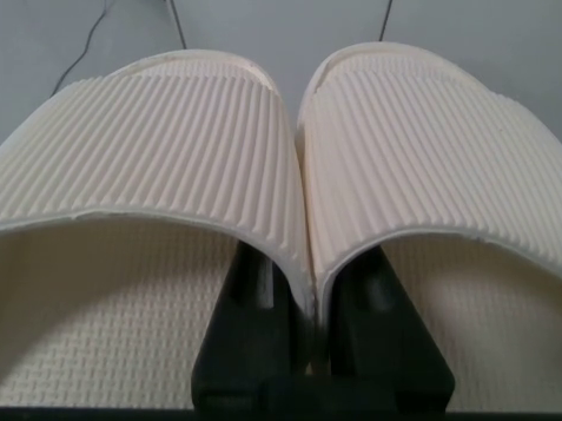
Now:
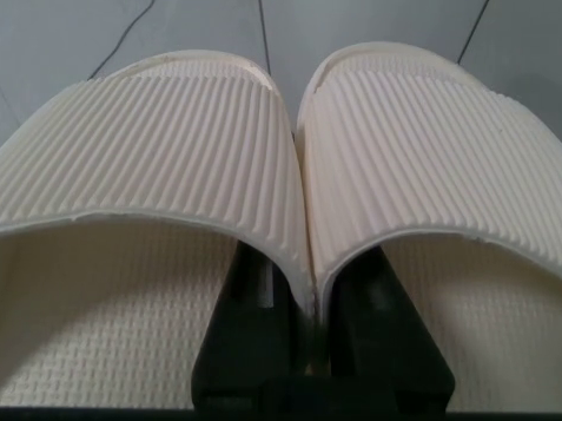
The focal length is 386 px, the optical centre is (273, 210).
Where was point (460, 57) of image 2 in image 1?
hidden
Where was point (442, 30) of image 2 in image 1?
hidden
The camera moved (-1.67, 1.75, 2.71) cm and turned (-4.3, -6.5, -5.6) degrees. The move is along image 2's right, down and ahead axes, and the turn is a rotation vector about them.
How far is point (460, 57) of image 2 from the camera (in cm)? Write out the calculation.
In image 1: hidden, so can't triangulate
Depth ≈ 27.0 cm
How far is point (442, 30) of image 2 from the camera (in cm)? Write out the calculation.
In image 1: hidden, so can't triangulate
Depth ≈ 27.0 cm
